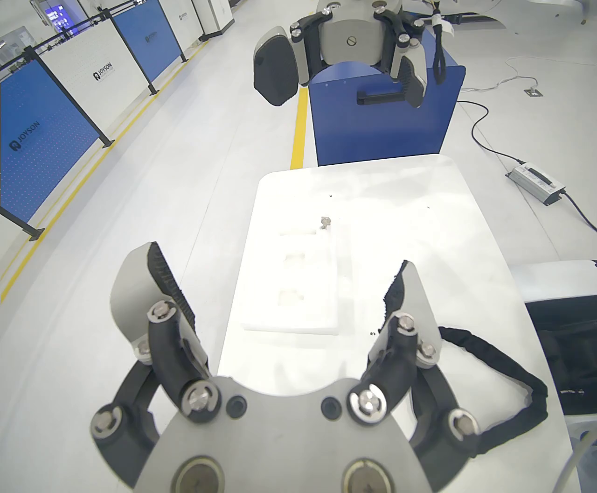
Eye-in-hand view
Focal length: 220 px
### What distance separates the point at (178,134) from the camera in inches?
96.9 in

### Can you tell me whether the key seen at (324,222) or the point at (117,223) is closer to the camera?
The key seen at (324,222)

### Camera-wise, the blue cabinet seen at (383,116) or the foam block seen at (299,284), which is closer?
The foam block

### Which of the point at (275,371) and the point at (527,173) is at the greater distance from the camera?
The point at (527,173)

### Judging by depth only, is the point at (46,184) nearer to the viewer than the point at (131,460)? (Y/N)
N

### what depth is the point at (188,95) at
Use inches.
121.3 in

